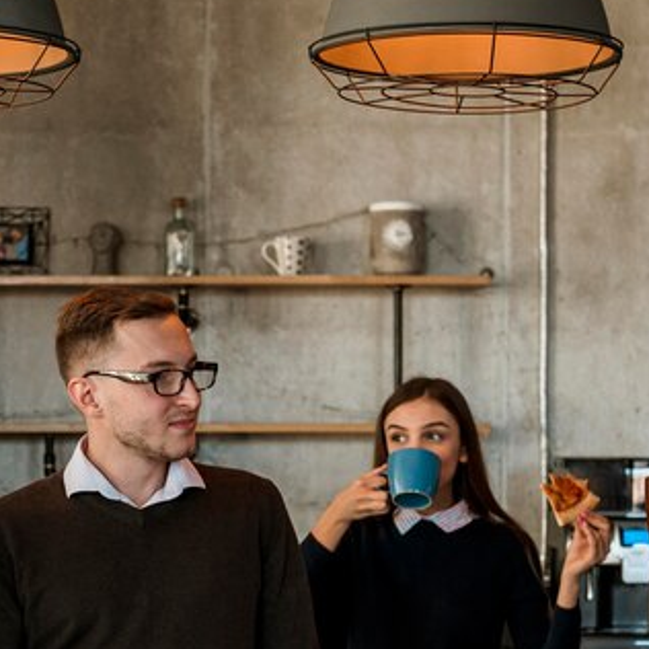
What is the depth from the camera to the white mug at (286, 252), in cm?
569.1
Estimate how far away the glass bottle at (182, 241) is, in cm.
567.2
